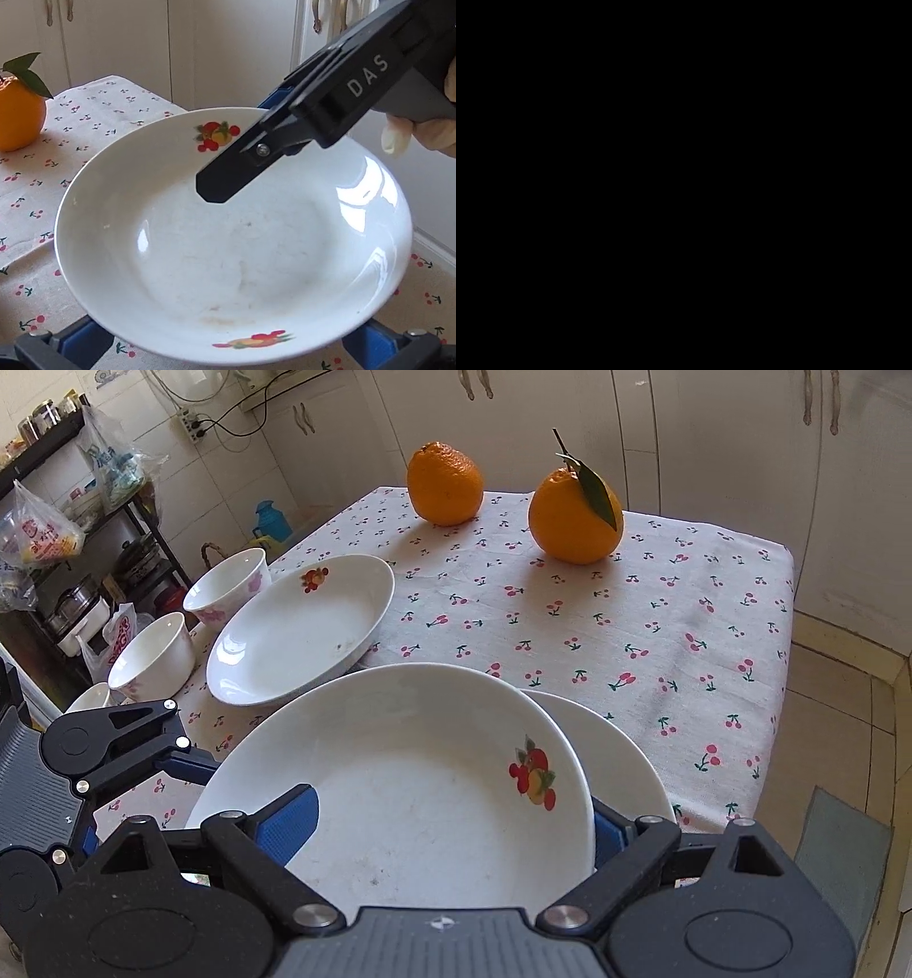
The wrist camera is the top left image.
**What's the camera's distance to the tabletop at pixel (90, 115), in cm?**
About 41.0 cm

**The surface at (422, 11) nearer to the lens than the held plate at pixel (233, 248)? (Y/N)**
Y

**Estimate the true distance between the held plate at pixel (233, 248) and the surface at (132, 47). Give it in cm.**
About 109.2 cm

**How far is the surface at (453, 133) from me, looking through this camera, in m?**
About 0.166 m

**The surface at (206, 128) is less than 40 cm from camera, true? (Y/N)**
Y

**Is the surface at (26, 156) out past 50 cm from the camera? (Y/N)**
N

